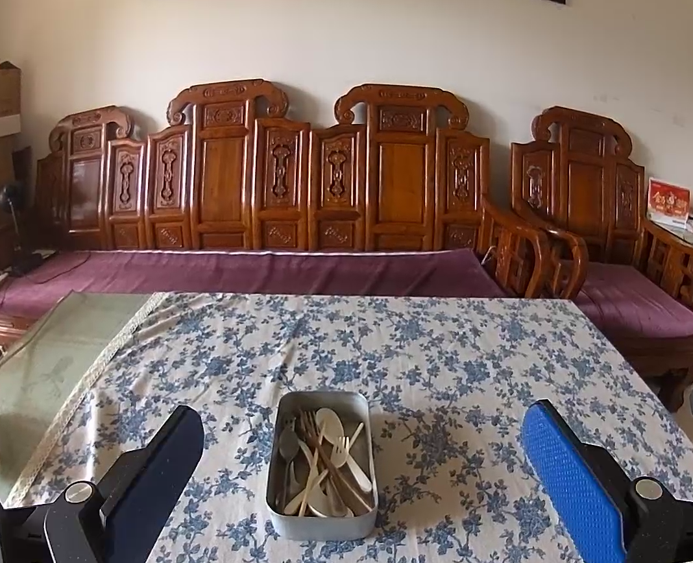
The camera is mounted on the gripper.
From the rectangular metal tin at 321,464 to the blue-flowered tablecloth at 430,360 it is 0.31 meters.
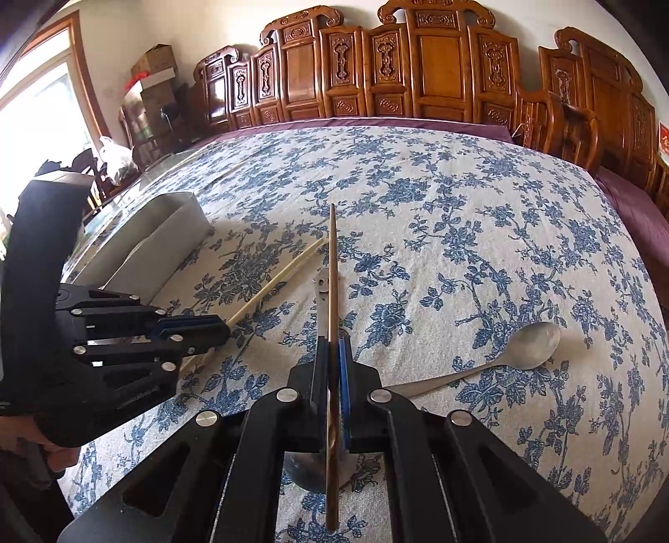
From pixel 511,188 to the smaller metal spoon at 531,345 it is 0.24 meters.
